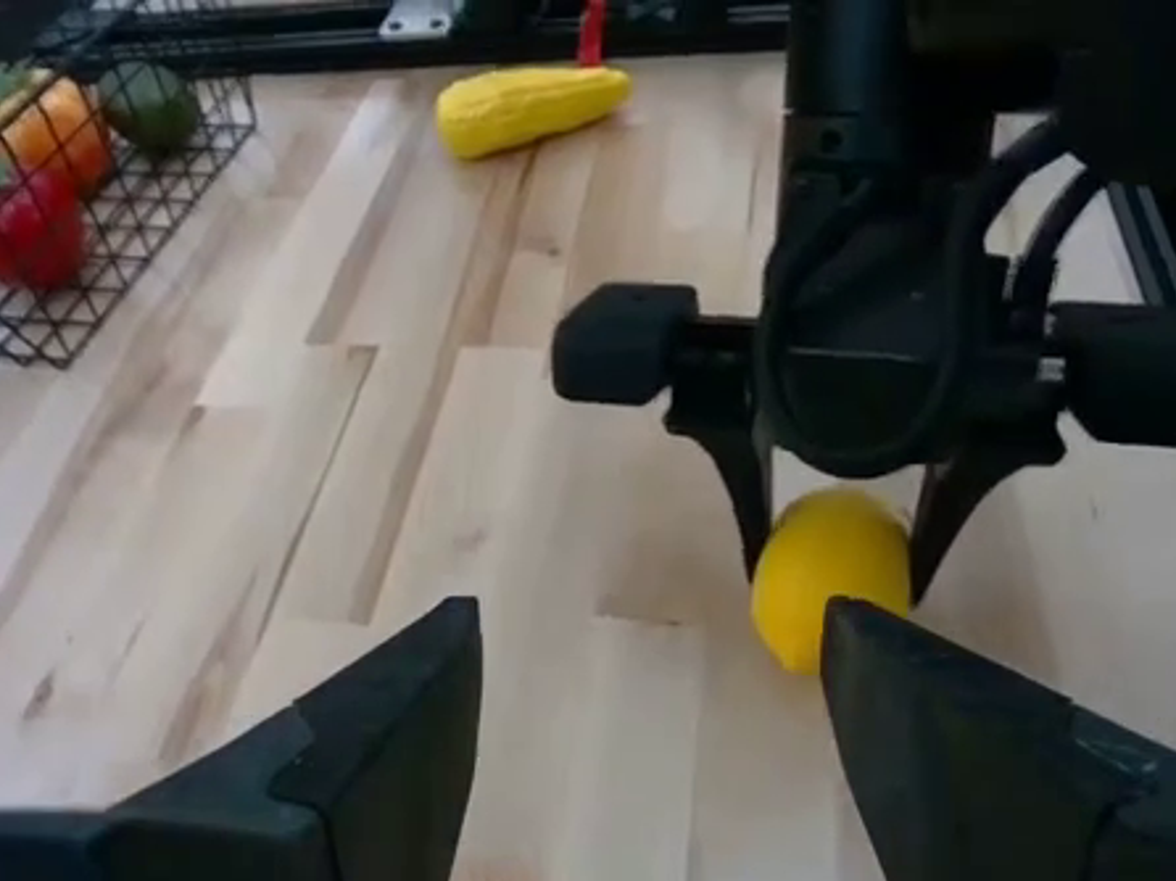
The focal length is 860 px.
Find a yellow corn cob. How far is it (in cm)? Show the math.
Location: (507, 106)
Edges: (438, 128), (623, 73)
Span in pixels = √((623 − 438)² + (128 − 73)²) = 193 px
Real span ≈ 11.8 cm
Depth = focal length × real span / span in pixels = 860 × 11.8 / 193 = 52.6 cm
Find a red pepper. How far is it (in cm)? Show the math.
Location: (9, 214)
Edges: (2, 280), (22, 174)
Span in pixels = √((22 − 2)² + (280 − 174)²) = 108 px
Real span ≈ 5.9 cm
Depth = focal length × real span / span in pixels = 860 × 5.9 / 108 = 47.0 cm
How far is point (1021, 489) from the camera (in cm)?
33.8
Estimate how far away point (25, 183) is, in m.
0.464
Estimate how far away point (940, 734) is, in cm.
7.8
